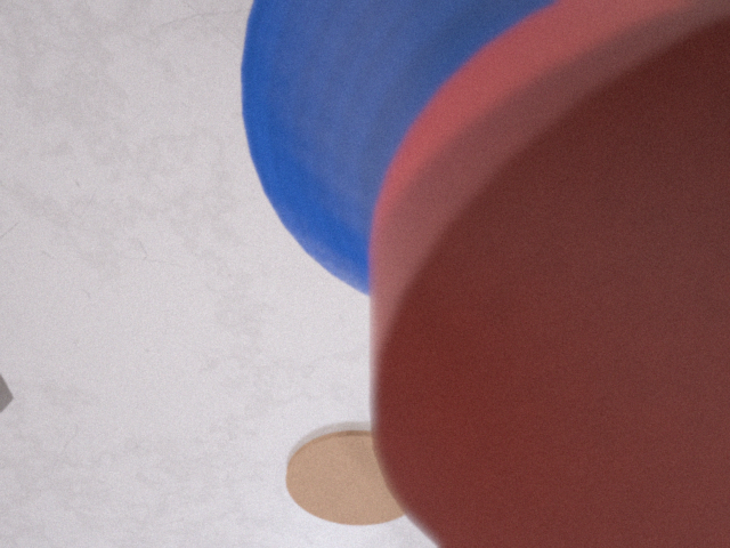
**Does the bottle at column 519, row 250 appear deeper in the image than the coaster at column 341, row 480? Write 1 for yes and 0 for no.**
0

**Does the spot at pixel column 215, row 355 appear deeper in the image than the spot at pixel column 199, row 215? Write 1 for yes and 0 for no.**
1

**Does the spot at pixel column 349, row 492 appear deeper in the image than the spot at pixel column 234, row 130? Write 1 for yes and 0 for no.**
1

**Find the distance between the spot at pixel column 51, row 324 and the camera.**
8.9 inches.

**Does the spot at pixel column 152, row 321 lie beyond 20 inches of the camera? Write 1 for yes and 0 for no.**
0

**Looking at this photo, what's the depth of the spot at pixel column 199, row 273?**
8.2 inches.

